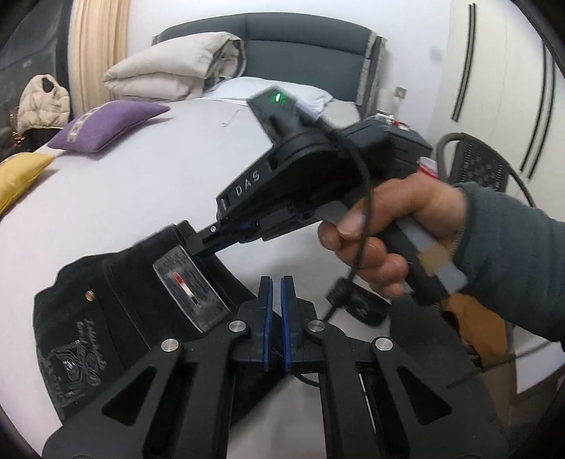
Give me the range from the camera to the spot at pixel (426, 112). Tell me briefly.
Maybe 138 centimeters.
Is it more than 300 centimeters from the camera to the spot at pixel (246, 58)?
no
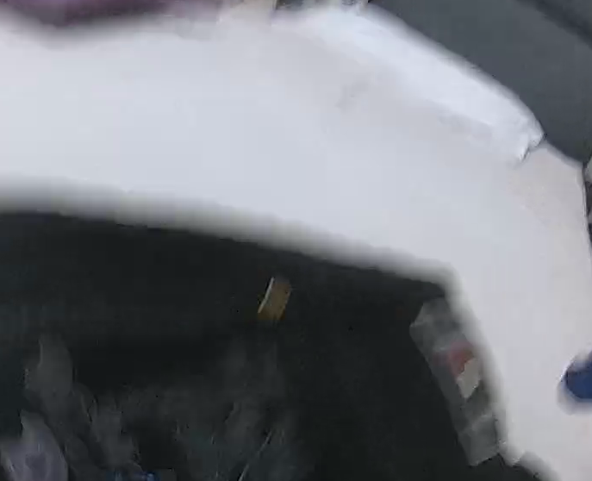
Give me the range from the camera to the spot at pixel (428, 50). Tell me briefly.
Maybe 159 centimeters.
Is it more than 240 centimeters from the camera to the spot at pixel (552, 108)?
no
